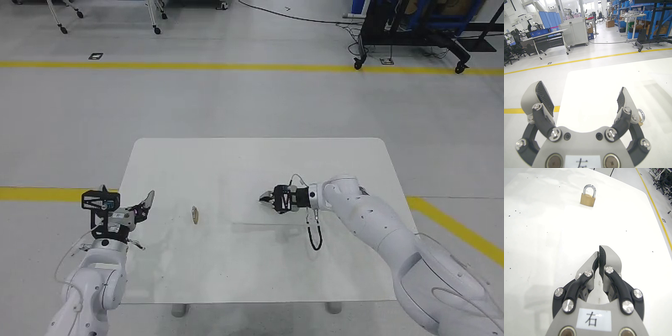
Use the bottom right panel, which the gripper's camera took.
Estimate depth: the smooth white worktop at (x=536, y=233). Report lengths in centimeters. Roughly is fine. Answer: 19 cm
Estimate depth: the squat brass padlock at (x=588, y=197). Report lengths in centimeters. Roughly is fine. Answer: 25 cm
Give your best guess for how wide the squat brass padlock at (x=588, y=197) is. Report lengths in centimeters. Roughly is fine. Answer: 4 cm
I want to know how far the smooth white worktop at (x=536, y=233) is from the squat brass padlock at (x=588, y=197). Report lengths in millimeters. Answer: 184 mm
